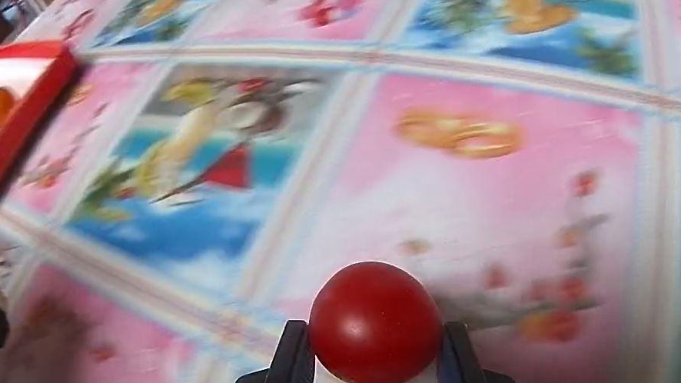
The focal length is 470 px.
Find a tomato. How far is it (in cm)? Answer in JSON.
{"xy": [376, 334], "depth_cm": 10.1}
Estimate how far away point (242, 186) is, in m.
0.202
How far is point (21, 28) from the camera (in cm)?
258.4
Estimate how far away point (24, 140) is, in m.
0.264
